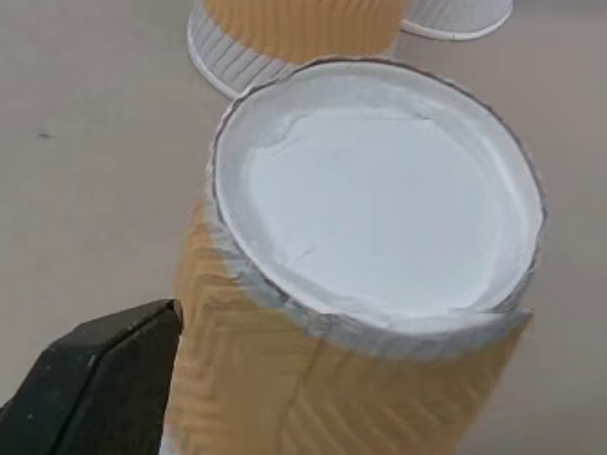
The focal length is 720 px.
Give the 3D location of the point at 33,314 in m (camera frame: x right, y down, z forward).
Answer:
(-0.067, 0.022, 0.182)

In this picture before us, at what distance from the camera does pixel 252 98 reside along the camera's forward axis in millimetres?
121

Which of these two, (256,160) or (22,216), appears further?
(22,216)

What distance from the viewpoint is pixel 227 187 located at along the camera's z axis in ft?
0.366

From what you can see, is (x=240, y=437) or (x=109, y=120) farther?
(x=109, y=120)

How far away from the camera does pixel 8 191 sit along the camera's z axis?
206 millimetres

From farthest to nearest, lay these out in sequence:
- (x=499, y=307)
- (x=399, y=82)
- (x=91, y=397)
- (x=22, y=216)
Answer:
(x=22, y=216)
(x=399, y=82)
(x=499, y=307)
(x=91, y=397)

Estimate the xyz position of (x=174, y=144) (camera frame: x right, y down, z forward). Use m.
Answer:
(-0.039, -0.025, 0.228)

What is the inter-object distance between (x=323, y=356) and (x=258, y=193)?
0.027 metres

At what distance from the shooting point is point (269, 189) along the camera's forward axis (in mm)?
113

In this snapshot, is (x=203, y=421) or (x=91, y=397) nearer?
(x=91, y=397)

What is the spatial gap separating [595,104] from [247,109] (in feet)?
0.673

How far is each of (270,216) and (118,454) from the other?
4.4 cm

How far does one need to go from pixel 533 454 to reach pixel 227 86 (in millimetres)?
150

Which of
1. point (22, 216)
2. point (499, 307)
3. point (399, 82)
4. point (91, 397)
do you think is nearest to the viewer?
point (91, 397)

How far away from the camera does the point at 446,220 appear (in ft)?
0.377

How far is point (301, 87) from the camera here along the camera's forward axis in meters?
0.124

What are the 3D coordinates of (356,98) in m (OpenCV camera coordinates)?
(0.009, -0.022, 0.127)

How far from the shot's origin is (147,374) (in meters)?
0.091

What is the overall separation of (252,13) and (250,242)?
5.09 inches

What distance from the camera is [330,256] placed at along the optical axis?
10.7 cm

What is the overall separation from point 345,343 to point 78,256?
0.113 meters

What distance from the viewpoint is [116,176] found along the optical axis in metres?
0.216
